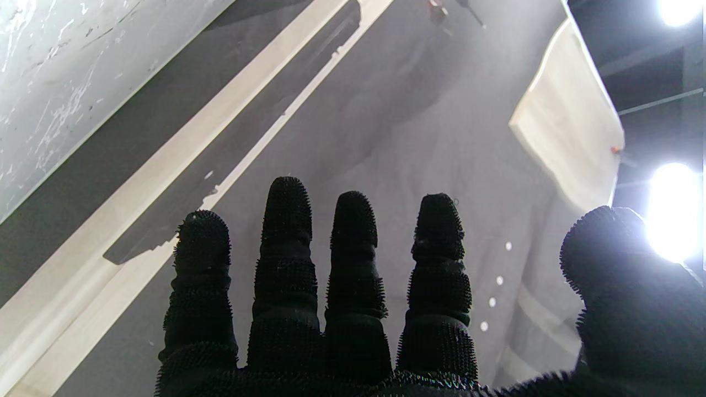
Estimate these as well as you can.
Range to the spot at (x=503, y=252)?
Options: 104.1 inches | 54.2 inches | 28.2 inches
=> 28.2 inches
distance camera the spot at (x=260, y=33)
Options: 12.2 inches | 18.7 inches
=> 18.7 inches
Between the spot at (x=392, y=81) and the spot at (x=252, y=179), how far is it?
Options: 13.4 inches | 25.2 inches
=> 13.4 inches
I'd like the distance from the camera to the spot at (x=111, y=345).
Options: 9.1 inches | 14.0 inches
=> 14.0 inches
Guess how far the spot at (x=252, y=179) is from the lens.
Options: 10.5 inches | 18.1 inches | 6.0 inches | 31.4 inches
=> 18.1 inches
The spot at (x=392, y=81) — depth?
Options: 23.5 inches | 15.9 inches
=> 23.5 inches
